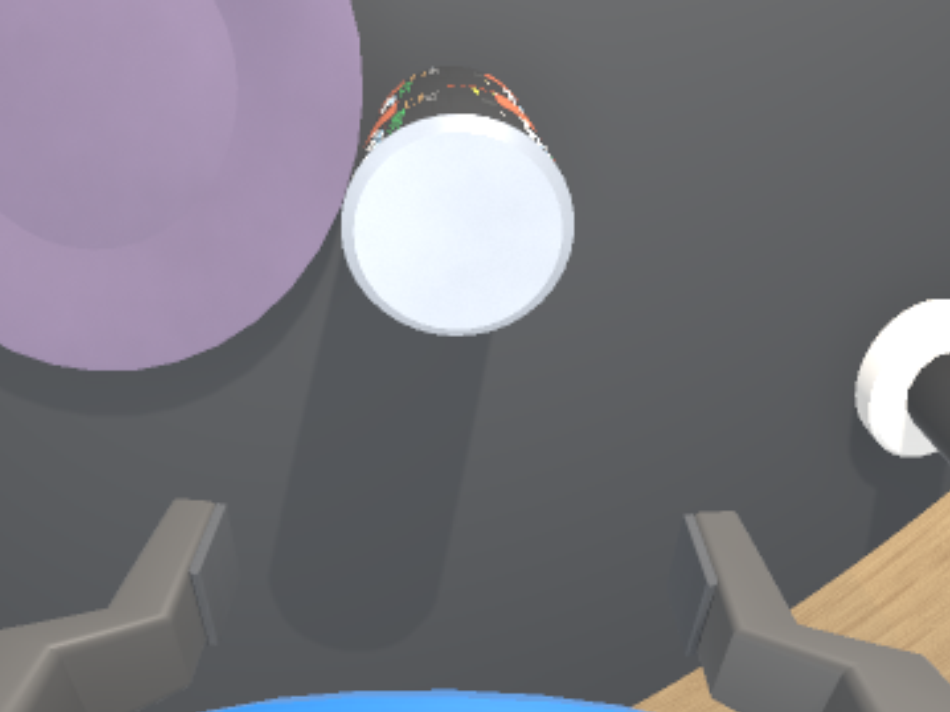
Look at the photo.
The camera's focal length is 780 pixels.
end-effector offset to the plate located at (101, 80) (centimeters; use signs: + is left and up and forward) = [16, 4, 23]
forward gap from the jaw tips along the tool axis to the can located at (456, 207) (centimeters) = 12
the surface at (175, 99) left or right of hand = left
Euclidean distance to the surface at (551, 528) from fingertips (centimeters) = 32
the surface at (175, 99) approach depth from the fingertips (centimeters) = 23
